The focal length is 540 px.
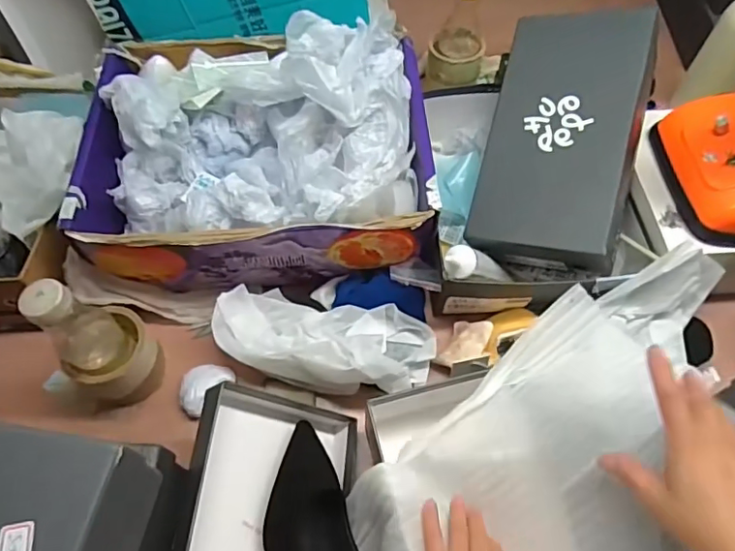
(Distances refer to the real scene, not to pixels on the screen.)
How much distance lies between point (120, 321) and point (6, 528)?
0.295 metres

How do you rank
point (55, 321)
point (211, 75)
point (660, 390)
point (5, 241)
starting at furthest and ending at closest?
point (211, 75)
point (5, 241)
point (55, 321)
point (660, 390)

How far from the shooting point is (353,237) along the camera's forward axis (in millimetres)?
606

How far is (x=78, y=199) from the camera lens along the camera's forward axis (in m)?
0.604

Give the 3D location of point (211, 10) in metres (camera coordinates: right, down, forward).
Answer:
(-0.200, -0.340, 0.696)

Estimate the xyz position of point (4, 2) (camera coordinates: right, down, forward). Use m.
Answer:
(-0.473, -0.356, 0.711)

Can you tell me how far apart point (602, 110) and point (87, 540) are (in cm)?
60.7

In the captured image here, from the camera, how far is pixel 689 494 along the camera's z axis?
0.379m

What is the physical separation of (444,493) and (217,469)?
0.219m

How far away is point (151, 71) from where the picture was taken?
28.31 inches

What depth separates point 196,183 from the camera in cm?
68.1

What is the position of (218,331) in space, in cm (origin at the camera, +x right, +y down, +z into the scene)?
(-16.9, 6.4, 62.2)

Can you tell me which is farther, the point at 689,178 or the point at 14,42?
the point at 14,42

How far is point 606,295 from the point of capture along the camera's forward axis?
23.88 inches

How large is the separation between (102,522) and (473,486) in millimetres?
330

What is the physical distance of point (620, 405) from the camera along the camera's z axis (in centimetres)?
48.0

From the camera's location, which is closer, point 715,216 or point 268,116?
point 715,216

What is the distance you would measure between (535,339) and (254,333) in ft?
1.023

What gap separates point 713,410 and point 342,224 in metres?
0.376

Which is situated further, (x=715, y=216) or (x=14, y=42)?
(x=14, y=42)

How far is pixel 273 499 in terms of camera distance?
0.522 m

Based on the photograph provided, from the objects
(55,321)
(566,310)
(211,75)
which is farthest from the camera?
(211,75)

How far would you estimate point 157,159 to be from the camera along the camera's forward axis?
2.189 ft
